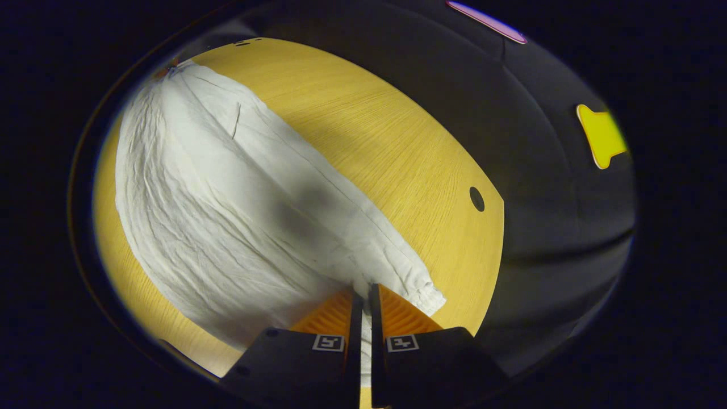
Check whether the distance from the camera to the spot at (380, 75) exceeds 600 mm.
Answer:
no
